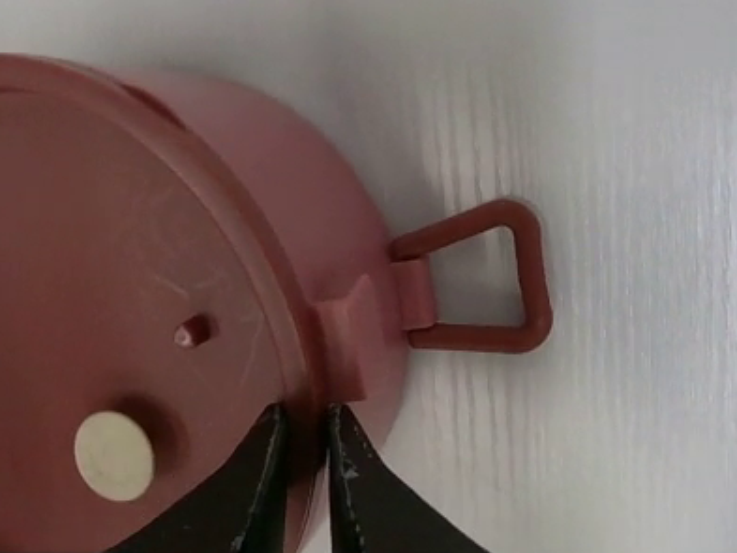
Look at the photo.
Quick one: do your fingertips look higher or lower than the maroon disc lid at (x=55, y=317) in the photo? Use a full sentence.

The fingertips are lower in the photo.

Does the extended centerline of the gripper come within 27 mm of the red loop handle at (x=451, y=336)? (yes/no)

no

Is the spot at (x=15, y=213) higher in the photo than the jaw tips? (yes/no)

Yes.

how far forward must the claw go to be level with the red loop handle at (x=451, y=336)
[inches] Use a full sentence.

The red loop handle at (x=451, y=336) lies ahead of the gripper tips, along the gripper axis, by 1.5 in.

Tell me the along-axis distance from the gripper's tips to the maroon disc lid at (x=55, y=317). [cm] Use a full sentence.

Along the tool axis, the maroon disc lid at (x=55, y=317) sits beyond the tool tip by 2.8 cm.

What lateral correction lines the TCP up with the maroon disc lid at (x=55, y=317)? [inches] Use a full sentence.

Relative to the jaws, the side-to-side position of the maroon disc lid at (x=55, y=317) is 2.3 in left.

